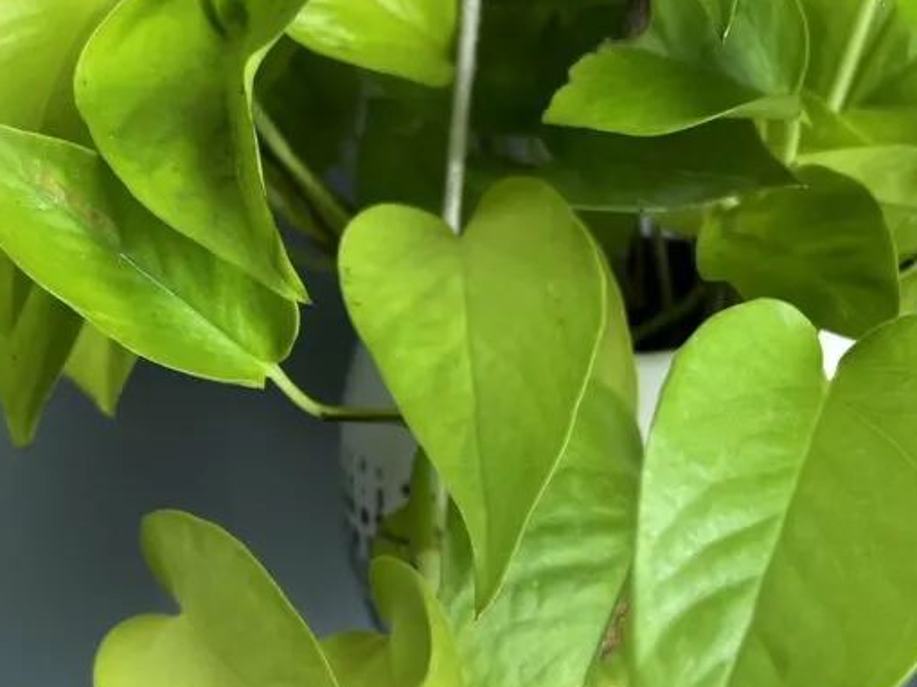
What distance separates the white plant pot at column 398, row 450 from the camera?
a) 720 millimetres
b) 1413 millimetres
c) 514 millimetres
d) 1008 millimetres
c
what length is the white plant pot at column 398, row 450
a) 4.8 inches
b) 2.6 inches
a
